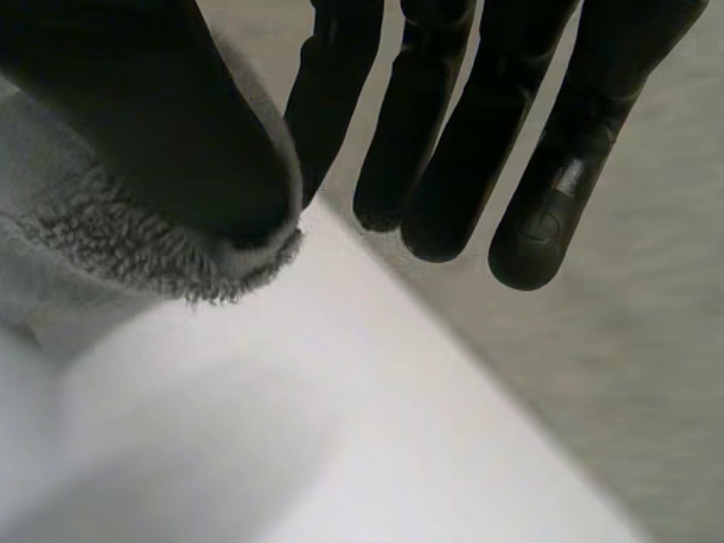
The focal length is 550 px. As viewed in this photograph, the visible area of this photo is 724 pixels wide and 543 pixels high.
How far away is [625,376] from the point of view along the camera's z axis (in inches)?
25.61

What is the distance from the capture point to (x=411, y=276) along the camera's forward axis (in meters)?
0.731

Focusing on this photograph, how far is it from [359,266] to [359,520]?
350mm

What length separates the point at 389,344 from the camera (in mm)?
562

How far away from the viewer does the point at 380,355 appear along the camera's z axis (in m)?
0.533

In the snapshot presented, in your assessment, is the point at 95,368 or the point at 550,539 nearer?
the point at 95,368

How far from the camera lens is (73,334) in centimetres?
31.2

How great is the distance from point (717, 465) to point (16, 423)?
0.701 meters

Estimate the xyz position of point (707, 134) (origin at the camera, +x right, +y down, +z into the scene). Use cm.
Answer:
(36.6, -14.5, 57.9)

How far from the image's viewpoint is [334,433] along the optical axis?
0.401 m

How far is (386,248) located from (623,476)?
410 millimetres

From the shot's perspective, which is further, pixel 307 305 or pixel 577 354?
pixel 577 354

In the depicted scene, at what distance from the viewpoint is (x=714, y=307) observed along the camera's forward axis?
0.603m

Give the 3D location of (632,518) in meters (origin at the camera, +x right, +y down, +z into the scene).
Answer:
(0.332, 0.303, 0.668)

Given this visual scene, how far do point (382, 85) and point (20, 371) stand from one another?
553mm

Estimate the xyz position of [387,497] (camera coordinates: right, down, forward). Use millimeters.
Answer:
(18, 160, 387)

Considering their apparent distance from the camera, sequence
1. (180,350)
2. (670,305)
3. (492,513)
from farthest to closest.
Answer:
(670,305) > (492,513) > (180,350)

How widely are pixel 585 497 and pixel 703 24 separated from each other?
1.721 ft

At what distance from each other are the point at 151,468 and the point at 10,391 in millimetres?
78

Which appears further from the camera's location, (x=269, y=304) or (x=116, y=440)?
(x=269, y=304)

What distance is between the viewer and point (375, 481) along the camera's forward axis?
0.393 m

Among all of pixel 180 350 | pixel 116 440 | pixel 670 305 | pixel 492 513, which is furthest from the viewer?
pixel 670 305

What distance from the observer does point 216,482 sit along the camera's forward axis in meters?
0.303
